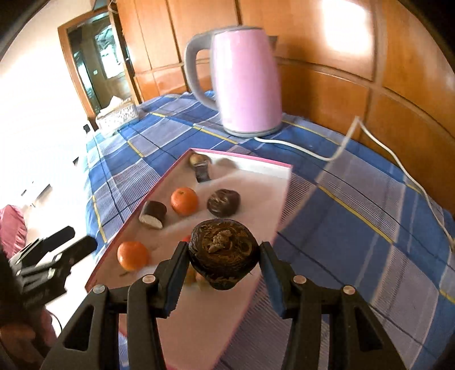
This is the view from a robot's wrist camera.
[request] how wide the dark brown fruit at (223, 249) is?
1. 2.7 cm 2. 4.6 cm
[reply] 2
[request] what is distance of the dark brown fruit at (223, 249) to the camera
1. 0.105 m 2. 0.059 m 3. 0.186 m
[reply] 1
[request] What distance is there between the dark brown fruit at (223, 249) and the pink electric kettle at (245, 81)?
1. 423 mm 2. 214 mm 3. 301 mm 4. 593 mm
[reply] 3
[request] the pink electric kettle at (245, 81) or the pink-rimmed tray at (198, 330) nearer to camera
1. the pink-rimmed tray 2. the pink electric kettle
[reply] 1
